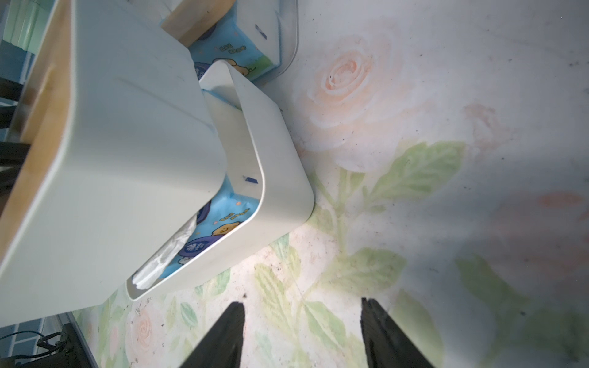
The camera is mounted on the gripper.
Suppose you stand behind the camera facing the same way. Which shoulder, right or left, is the lid at (127,143) farther from?
=> right
Packing a shelf left to right in the order shown in the photo, does the lid at (127,143) go in after or before the blue cartoon-printed tissue paper pack at (223,220)?
=> before
Does a band rising from the image's bottom edge touch the blue cartoon-printed tissue paper pack at (223,220) before it touches the lid at (127,143)?
=> yes
